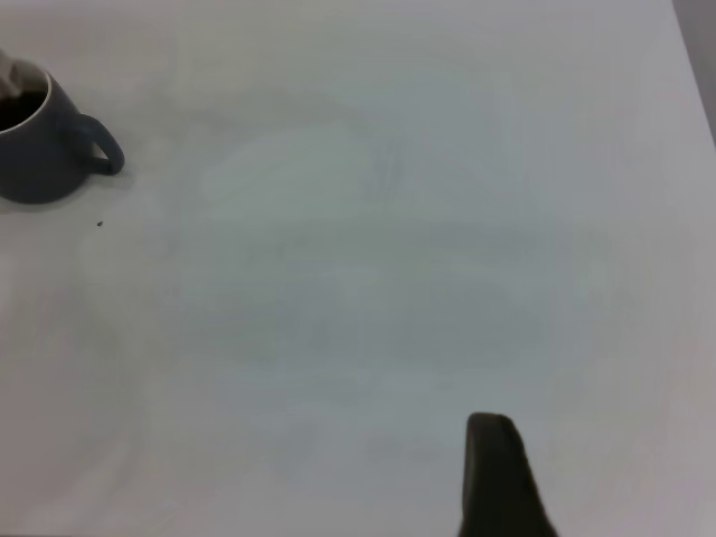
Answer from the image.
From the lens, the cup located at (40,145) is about 0.515 m away.
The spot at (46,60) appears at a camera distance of 0.645 m.
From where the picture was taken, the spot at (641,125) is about 0.611 m away.
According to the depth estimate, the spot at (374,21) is 0.674 m from the camera.
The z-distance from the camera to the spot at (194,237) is 0.552 m.
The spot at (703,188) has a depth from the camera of 0.578 m.
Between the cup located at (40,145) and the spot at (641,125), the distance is 0.501 m.
